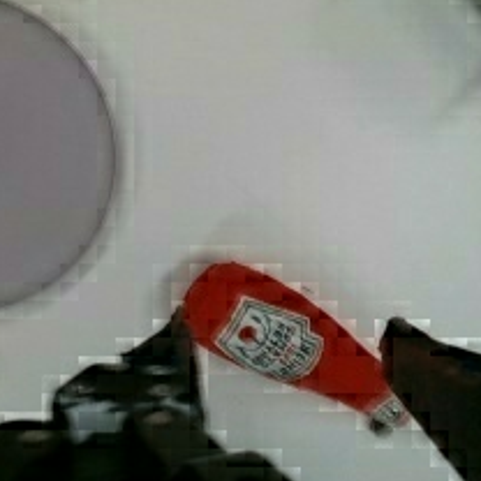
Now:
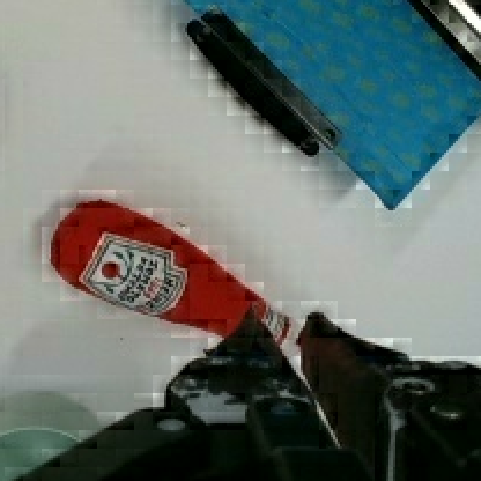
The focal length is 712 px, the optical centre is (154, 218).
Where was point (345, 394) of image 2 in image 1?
on the gripper
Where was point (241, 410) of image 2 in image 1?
on the gripper
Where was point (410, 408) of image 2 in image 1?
on the gripper
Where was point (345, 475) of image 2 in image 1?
on the gripper
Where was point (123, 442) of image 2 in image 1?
on the gripper
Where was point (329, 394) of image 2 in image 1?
on the gripper
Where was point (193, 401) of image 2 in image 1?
on the gripper
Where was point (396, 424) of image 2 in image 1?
on the gripper
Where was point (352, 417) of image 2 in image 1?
on the gripper
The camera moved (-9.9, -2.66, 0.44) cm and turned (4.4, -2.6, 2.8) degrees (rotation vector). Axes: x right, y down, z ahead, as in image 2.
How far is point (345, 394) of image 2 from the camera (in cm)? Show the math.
Same point in image 1: it moves with the camera, so can't triangulate
Depth ≈ 13.4 cm
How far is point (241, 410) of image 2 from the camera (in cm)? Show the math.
Same point in image 1: it moves with the camera, so can't triangulate
Depth ≈ 11.5 cm
